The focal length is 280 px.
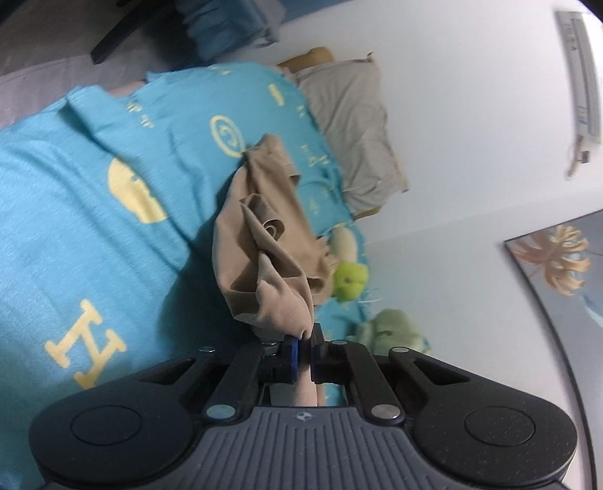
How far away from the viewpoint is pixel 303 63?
93.1cm

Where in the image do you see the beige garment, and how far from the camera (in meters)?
(264,241), 0.222 meters

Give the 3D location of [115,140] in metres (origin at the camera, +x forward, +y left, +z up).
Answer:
(0.171, 0.151, 0.098)

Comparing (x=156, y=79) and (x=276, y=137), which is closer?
(x=156, y=79)

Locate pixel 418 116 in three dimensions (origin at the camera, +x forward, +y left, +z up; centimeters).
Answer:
(115.7, -55.7, 71.7)

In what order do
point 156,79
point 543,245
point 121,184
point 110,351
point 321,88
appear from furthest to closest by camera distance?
point 543,245, point 321,88, point 156,79, point 121,184, point 110,351

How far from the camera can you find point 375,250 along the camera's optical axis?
163.2 cm

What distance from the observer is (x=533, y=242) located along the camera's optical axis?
1.11 meters

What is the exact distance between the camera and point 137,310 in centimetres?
17.4

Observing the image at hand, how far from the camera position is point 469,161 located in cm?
126.4

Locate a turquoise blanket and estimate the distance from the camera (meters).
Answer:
[75,211], 0.139 meters

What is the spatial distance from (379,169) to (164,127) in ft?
3.57

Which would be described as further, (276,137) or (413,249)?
(413,249)

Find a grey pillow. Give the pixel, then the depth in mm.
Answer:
(354,128), 1027 mm

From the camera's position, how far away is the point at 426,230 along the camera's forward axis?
1560 mm

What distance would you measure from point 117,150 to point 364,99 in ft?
3.47

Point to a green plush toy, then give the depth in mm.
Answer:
[351,279], 708 mm

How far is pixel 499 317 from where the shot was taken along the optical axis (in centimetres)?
97.6

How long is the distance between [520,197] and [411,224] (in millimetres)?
775

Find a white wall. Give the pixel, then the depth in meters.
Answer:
[471, 113], 1.095 meters

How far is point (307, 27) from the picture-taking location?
932 millimetres

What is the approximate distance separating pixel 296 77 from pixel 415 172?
0.79 m
